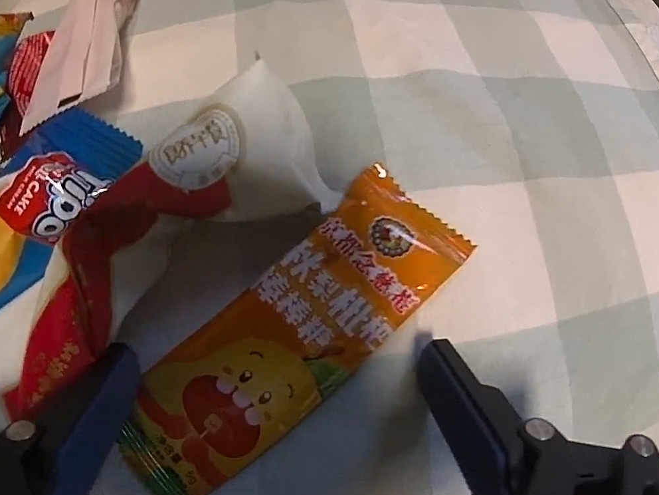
Set the gripper width for the orange packet: how wide is it in m? Tell me briefly.
Answer: Approximately 0.040m.
What's the depth of the orange packet in this frame in m? Tell me briefly.
Answer: 0.116m or so.
